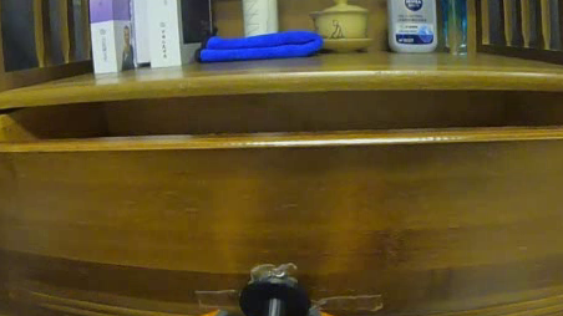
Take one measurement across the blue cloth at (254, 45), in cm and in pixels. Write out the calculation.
True size ≈ 13.2 cm
Opposite edges: (200, 49), (322, 42)
Size in pixels = √((322 - 200)² + (49 - 42)²) = 122 px
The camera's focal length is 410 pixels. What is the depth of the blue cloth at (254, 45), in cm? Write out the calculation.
Depth = focal length · true size / size in pixels = 410 · 13.2 / 122 = 44.4 cm
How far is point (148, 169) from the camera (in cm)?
14.8
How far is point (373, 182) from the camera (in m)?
0.14
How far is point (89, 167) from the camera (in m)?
0.15
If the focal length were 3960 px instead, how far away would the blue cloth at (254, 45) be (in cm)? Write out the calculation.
Depth = focal length · true size / size in pixels = 3960 · 13.2 / 122 = 428.5 cm
